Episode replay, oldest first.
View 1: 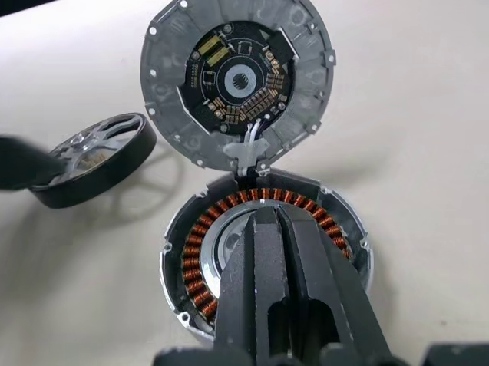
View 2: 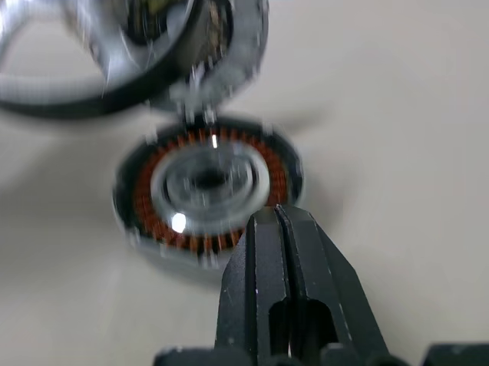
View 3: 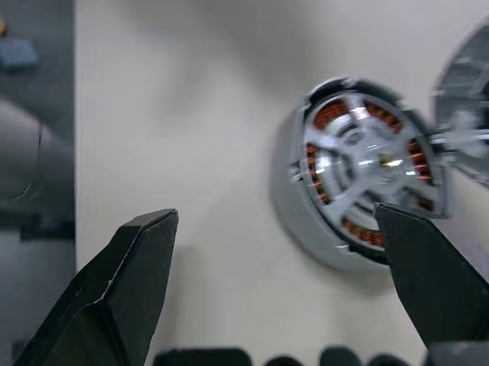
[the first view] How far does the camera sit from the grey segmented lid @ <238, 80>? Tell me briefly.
That's 5.5 inches.
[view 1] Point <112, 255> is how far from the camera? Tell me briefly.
That's 6.8 inches.
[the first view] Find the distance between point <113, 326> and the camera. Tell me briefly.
Its depth is about 5.7 inches.
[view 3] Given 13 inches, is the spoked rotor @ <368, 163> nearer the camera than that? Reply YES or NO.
YES.
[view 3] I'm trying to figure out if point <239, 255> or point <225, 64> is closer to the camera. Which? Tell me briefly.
Closer: point <239, 255>
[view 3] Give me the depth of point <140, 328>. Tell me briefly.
Estimated at 2.7 inches.
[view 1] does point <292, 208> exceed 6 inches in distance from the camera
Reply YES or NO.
NO.
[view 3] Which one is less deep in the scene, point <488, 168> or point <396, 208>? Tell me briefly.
Looks like point <396, 208>.
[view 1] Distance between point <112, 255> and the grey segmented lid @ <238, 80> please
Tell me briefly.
Roughly 4.8 inches.
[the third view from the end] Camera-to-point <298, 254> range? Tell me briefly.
Roughly 2.8 inches from the viewpoint.
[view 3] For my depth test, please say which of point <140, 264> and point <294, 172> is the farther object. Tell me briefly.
Point <294, 172>.
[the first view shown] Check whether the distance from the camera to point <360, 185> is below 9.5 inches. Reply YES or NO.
YES.
